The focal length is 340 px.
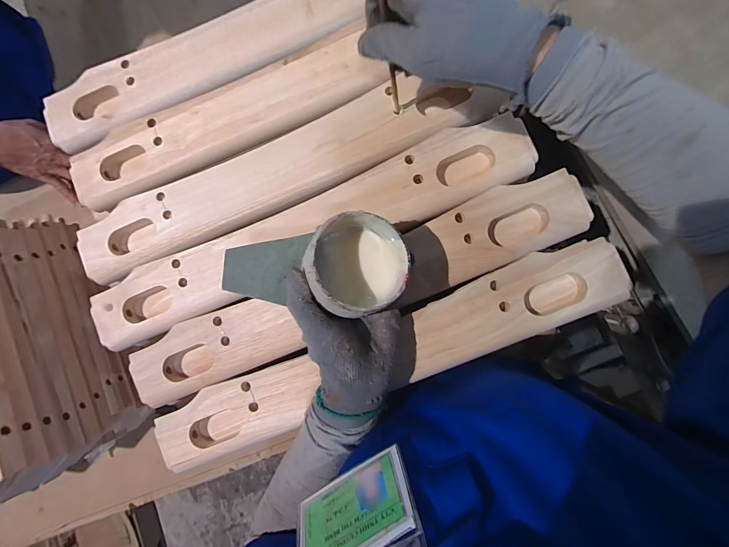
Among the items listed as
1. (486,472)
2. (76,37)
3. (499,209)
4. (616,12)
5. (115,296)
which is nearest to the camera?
(486,472)

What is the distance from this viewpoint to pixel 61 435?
368mm

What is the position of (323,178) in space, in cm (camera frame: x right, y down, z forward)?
(-4.3, -10.0, 36.0)

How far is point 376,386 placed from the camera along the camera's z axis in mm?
291

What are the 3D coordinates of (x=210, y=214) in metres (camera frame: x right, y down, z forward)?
(-0.167, -0.064, 0.370)

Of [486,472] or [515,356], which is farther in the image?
[515,356]

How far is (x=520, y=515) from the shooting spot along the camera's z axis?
209 mm

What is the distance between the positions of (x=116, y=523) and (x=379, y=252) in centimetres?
163.0

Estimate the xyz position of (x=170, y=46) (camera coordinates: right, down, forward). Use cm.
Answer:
(-21.6, -25.2, 38.0)

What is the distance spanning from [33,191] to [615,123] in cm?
92.2

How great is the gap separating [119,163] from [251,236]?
19.0 centimetres

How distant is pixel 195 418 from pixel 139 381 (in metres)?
0.08

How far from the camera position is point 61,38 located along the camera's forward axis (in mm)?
631

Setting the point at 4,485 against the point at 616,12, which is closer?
the point at 4,485

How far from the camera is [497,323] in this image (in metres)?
0.33

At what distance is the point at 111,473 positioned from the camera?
23.29 inches

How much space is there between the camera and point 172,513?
137.0cm

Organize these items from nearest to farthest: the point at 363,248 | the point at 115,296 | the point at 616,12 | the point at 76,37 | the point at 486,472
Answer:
the point at 486,472 → the point at 363,248 → the point at 115,296 → the point at 616,12 → the point at 76,37

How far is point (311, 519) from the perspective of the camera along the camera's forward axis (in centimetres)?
26.9

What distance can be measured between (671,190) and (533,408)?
17.4 cm

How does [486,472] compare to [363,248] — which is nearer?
[486,472]

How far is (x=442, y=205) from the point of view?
13.53 inches

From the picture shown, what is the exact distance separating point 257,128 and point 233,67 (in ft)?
0.25
